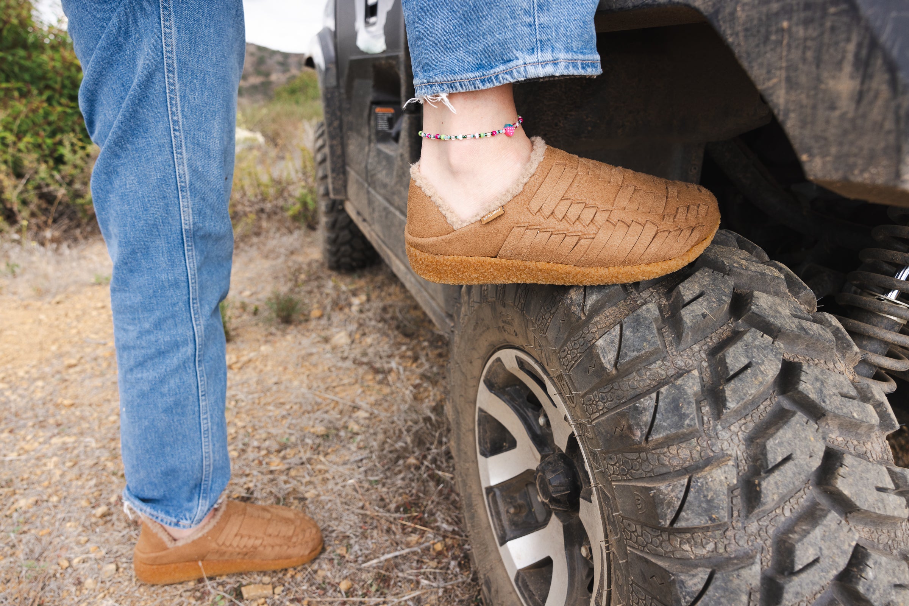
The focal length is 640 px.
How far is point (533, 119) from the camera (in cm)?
76.0
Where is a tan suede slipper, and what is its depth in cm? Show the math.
Pixel: (563, 227)
Edges: (405, 235), (718, 216)
Size in the image = sqrt((718 - 405)^2 + (235 - 216)^2) = 314 px
True size ≈ 27.6 cm
Distance = focal length * true size / size in the image = 640 * 27.6 / 314 = 56.3 cm
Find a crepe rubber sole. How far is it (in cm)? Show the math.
Pixel: (540, 268)
Edges: (414, 271), (709, 243)
Size in the image = sqrt((709 - 414)^2 + (271 - 243)^2) = 296 px
True size ≈ 26.9 cm
Distance = focal length * true size / size in the image = 640 * 26.9 / 296 = 58.2 cm
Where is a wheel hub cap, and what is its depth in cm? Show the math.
Pixel: (558, 482)
Edges: (552, 454), (564, 511)
Size in the image = sqrt((564 - 552)^2 + (511 - 454)^2) = 58 px
True size ≈ 5.9 cm
Distance = focal length * true size / size in the image = 640 * 5.9 / 58 = 65.1 cm
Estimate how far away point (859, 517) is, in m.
0.485
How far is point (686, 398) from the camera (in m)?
0.511
